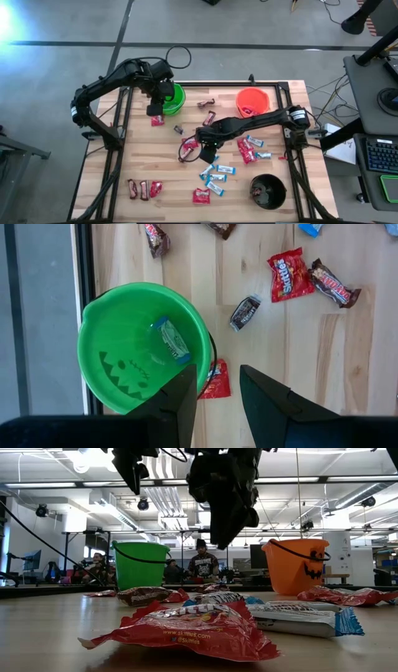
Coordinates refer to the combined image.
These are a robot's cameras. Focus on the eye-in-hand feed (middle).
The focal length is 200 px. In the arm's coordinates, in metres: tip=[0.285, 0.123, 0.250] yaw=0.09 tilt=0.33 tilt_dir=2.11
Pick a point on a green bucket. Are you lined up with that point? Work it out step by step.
Green bucket: pixel (102, 330)
Spot straight below the gripper: (227, 340)
Offset right in the picture ≈ -0.169 m
Offset up in the picture ≈ 0.020 m
Picture right, in the arm's axes = (cos(yaw), sin(yaw)) = (cos(0.09), sin(0.09)) = (0.996, 0.090)
Picture up, in the arm's axes = (-sin(yaw), cos(yaw)) = (-0.090, 0.996)
Move = offset right × picture right + offset up × picture up = -0.169 × (0.996, 0.090) + 0.020 × (-0.090, 0.996) = (-0.170, 0.005) m
Goal = tip + move = (0.285, 0.123) + (-0.170, 0.005) = (0.115, 0.128) m
Distance to move = √((-0.170)² + 0.005²) = 0.170 m
Lined up (within 0.02 m)? 0.170 ≥ 0.02, so no
